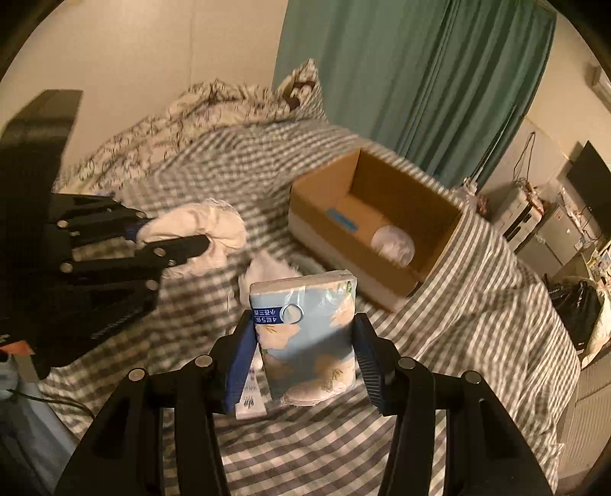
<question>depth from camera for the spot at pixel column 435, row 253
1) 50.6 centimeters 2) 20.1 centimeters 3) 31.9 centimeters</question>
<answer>3</answer>
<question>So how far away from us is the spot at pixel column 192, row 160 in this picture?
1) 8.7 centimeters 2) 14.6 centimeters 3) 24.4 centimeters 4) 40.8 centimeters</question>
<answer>4</answer>
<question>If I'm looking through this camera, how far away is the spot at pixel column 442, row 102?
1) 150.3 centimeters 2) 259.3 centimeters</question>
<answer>1</answer>
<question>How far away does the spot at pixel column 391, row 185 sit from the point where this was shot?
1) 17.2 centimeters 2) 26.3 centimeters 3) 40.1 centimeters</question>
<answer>3</answer>
